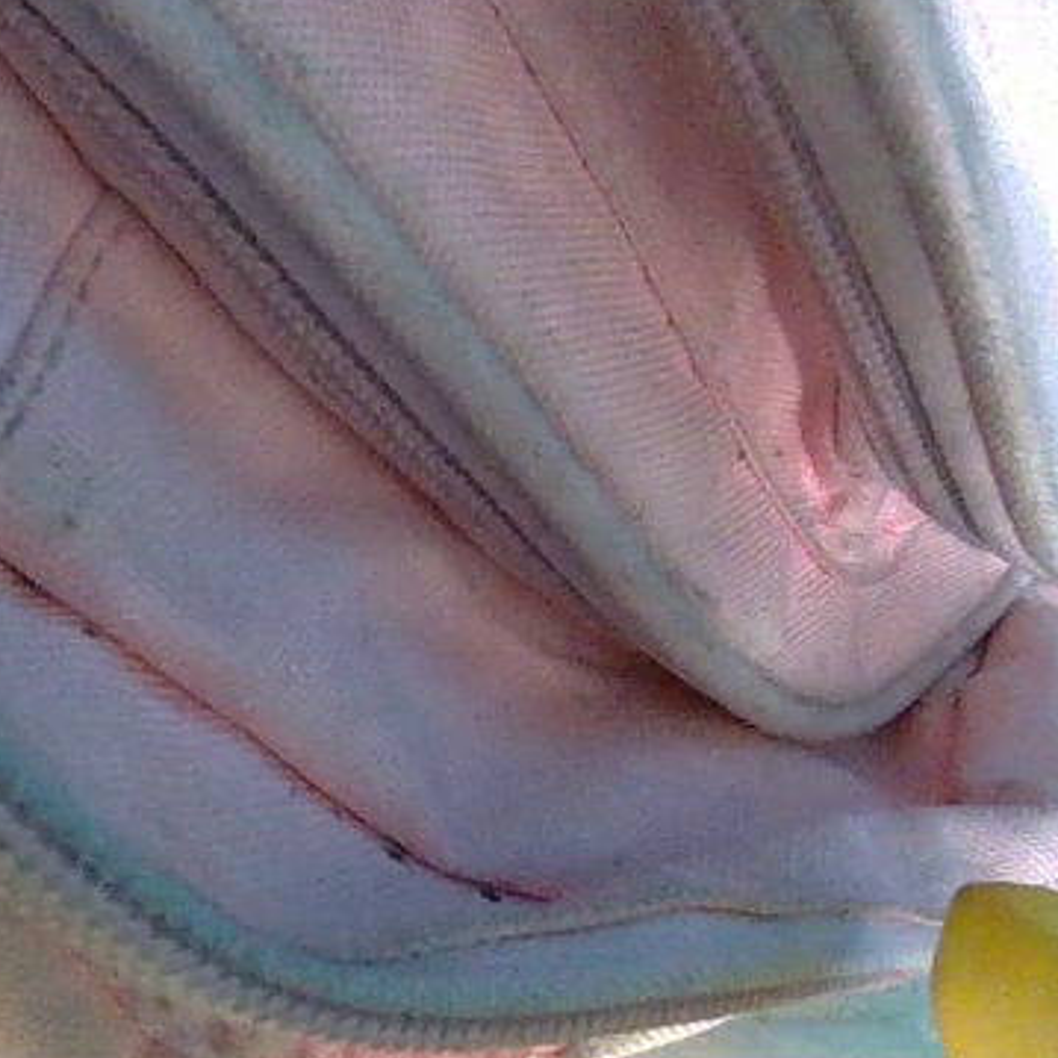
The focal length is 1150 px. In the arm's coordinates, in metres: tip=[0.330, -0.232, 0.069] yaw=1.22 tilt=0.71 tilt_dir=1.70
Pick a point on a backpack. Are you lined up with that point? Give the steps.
Backpack: pixel (319, 702)
Spot straight below the gripper: (392, 944)
Offset right in the image ≈ 0.000 m
Offset up in the image ≈ 0.018 m
Image right, in the arm's axes = (cos(yaw), sin(yaw)) = (cos(1.22), sin(1.22)) = (0.344, 0.939)
Image up, in the arm's axes = (-sin(yaw), cos(yaw)) = (-0.939, 0.344)
Move = offset right · image right + offset up · image up = 0.000 · (0.344, 0.939) + 0.018 · (-0.939, 0.344) = (-0.017, 0.006) m
New position = tip + move = (0.330, -0.232) + (-0.017, 0.006) = (0.313, -0.226) m
Distance to move = √((-0.017)² + 0.006²) = 0.018 m
Lined up (within 0.02 m)? 0.018 < 0.02, so yes
